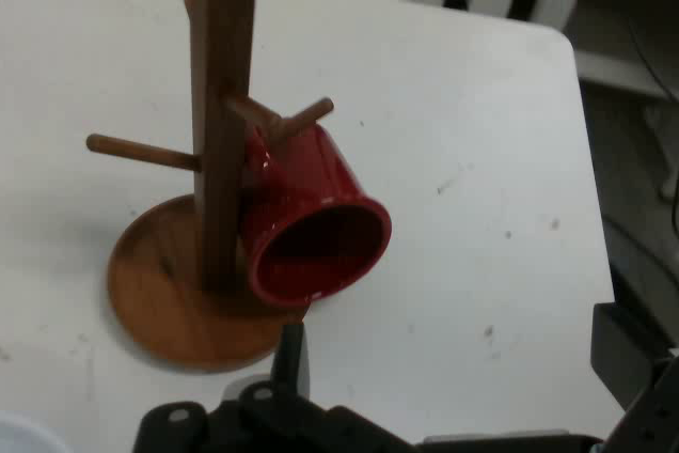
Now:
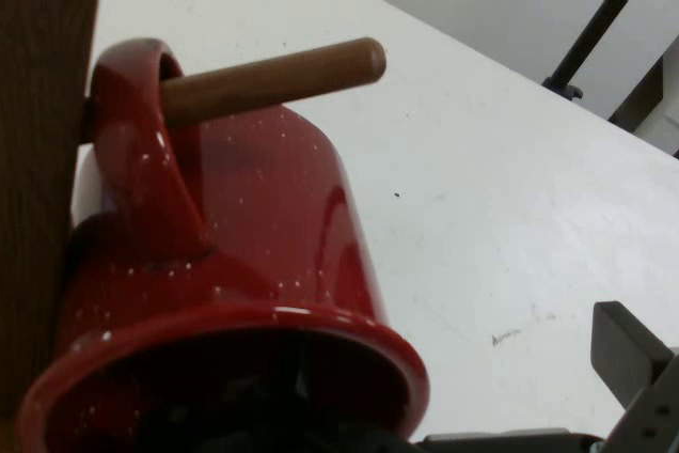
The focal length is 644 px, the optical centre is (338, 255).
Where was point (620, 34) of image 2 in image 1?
out of view
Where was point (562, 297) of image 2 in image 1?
[475, 155]
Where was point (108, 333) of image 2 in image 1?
[272, 226]
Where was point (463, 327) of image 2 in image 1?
[419, 190]
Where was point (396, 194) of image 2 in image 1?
[361, 123]
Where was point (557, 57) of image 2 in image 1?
out of view
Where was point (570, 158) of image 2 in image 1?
[469, 58]
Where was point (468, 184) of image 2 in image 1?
[404, 101]
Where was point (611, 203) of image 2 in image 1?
[501, 82]
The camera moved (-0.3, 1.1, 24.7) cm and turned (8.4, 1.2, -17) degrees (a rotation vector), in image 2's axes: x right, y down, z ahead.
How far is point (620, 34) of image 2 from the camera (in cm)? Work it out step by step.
Match in image 1: out of view, so can't triangulate
Depth by eye ≈ 85.7 cm
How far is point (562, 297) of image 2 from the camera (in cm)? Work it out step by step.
Match in image 1: (475, 155)
Lens distortion: small
Without the rotation = (475, 155) rotated by (-8.4, -1.2, 17) degrees = (469, 291)
Shift in x = 469 - 562 = -93 px
Pixels from centre = 469 - 338 = 131 px
Depth = (focal length × move right - pixels from centre × move ahead) / shift = (644 × (-0.3) - 131 × 24.7) / (-93) = (-193.2 - 3235.7) / (-93) = -3428.9 / (-93) = 36.9 cm
